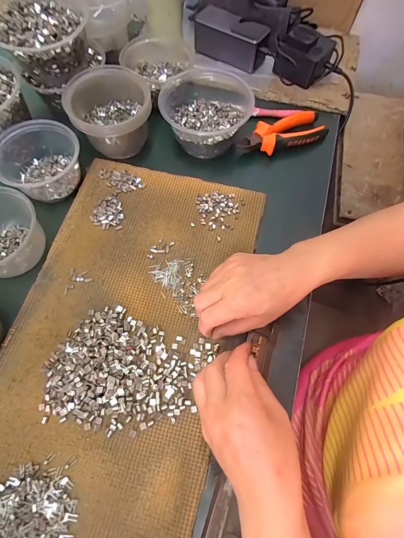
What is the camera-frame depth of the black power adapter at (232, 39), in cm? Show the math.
Edge pixels: (193, 25), (265, 52)
Real size across the view ≈ 13.8 cm
Size in the image = √((265 - 193)² + (52 - 25)²) = 77 px
Focal length ≈ 260 px
Distance from the camera = focal length · real size / size in the image = 260 · 13.8 / 77 = 46.6 cm
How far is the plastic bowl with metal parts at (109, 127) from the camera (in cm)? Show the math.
Edge pixels: (109, 65), (109, 159)
Real size across the view ≈ 14.0 cm
Size in the image = 159 - 65 = 94 px
Distance from the camera = focal length · real size / size in the image = 260 · 14.0 / 94 = 38.7 cm
